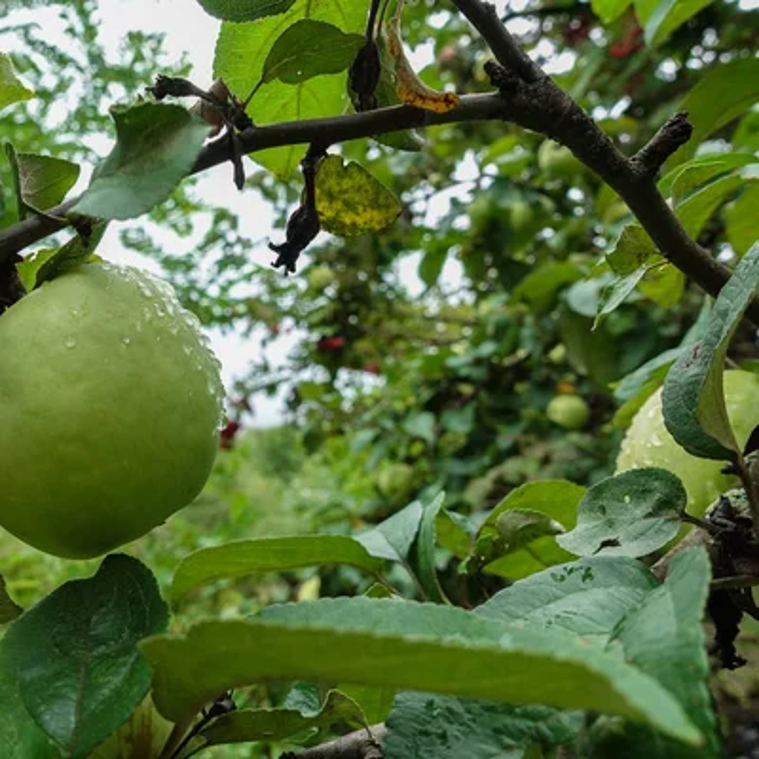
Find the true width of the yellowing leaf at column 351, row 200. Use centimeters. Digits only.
2.1
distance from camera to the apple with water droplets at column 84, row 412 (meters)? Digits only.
0.314
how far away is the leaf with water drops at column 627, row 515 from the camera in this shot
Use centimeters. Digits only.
34.8
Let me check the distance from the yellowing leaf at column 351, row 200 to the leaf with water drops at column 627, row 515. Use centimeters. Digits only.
12.4
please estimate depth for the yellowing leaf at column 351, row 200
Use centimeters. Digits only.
40.4
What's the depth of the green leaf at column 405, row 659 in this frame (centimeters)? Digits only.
24.0
